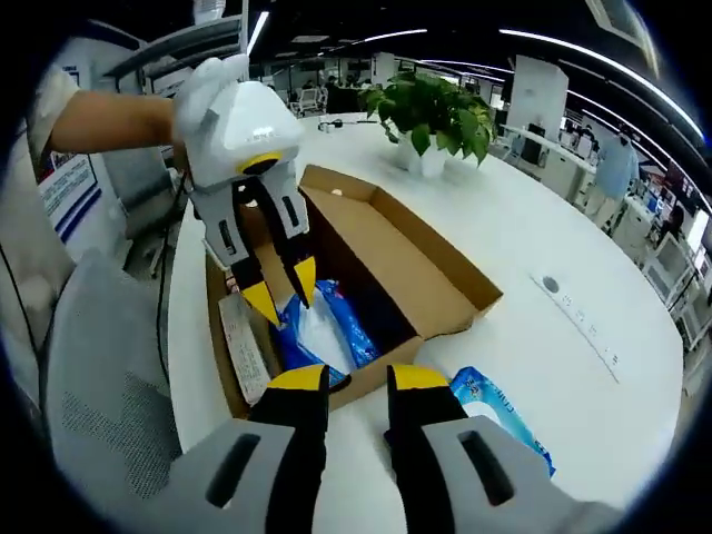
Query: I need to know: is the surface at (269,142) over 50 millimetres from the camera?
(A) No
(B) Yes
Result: (B)
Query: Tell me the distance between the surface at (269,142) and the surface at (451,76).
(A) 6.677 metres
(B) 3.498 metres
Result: (A)
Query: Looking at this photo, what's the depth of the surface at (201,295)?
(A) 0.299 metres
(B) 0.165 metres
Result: (A)
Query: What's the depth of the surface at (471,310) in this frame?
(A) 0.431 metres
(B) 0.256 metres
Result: (B)
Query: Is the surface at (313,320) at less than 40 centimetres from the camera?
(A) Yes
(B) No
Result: (A)
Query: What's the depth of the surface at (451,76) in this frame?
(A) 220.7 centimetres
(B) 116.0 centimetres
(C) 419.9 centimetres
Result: (C)
